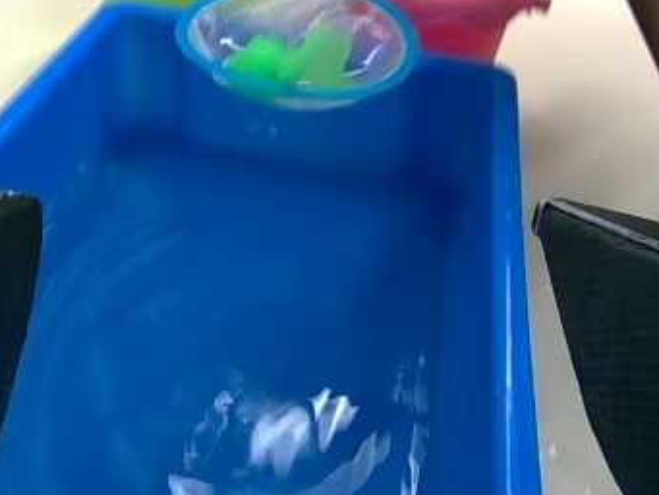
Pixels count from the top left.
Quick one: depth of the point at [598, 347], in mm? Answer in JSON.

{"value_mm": 91}

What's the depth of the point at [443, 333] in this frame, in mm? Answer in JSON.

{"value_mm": 300}

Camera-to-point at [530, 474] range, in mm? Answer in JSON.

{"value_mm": 181}

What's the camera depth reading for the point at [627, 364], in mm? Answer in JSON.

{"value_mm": 84}

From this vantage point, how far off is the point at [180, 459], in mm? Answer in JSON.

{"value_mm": 249}

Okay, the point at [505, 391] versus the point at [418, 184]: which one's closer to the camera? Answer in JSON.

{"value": "point at [505, 391]"}

